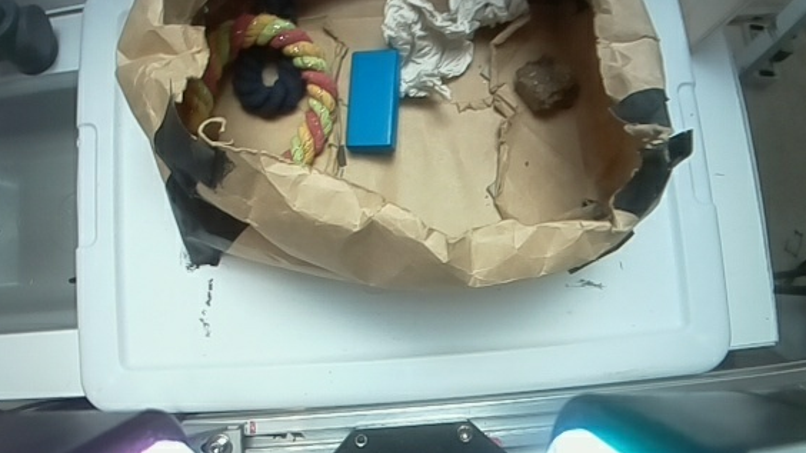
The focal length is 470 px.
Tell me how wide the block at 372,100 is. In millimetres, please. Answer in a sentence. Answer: The physical width of the block at 372,100 comes out to 30 millimetres.
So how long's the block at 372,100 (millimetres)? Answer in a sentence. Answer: The longest measurement of the block at 372,100 is around 65 millimetres.
